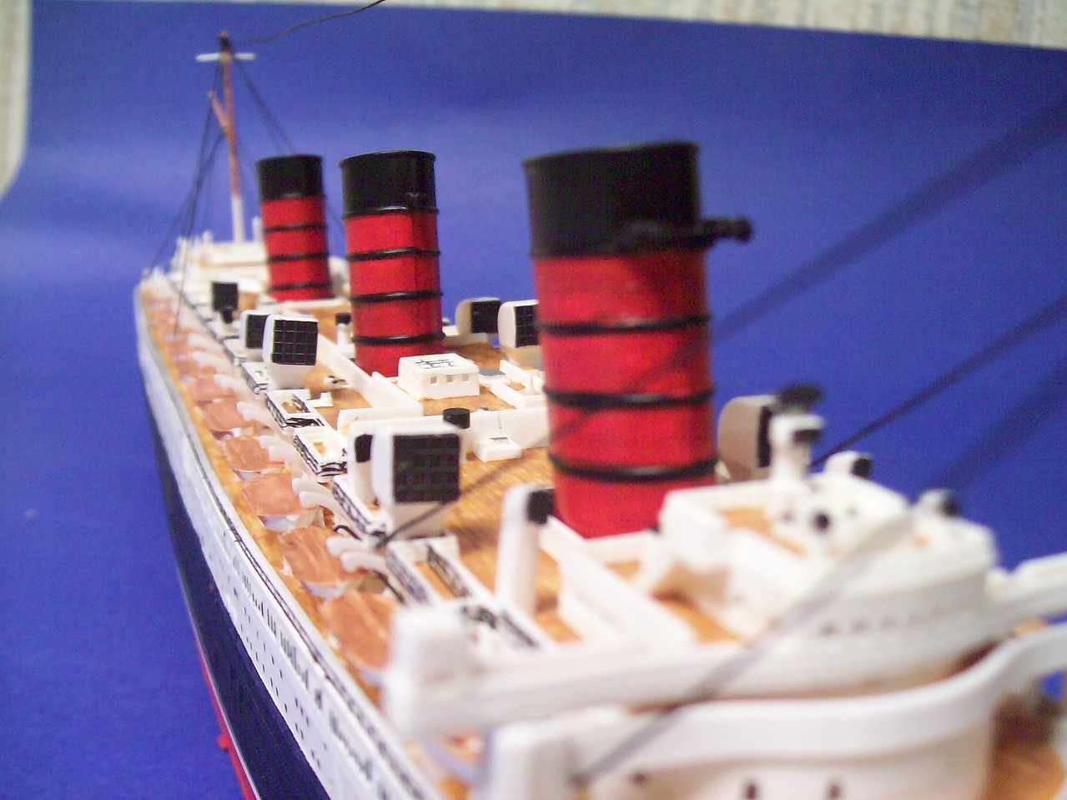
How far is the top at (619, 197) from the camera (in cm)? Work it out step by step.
Edges: (527, 205), (700, 189)
Physical size ≈ 1.5 cm
Size in the image = √((700 - 527)² + (205 - 189)²) = 174 px
Focal length ≈ 1110 px
Depth = focal length · physical size / size in the image = 1110 · 1.5 / 174 = 9.6 cm
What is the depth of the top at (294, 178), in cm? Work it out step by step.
Edges: (257, 178), (322, 178)
Physical size ≈ 1.3 cm
Size in the image = 322 - 257 = 65 px
Depth = focal length · physical size / size in the image = 1110 · 1.3 / 65 = 22.2 cm
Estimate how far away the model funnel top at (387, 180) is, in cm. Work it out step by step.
Edges: (342, 184), (435, 184)
Physical size ≈ 1.4 cm
Size in the image = 435 - 342 = 93 px
Depth = focal length · physical size / size in the image = 1110 · 1.4 / 93 = 16.7 cm
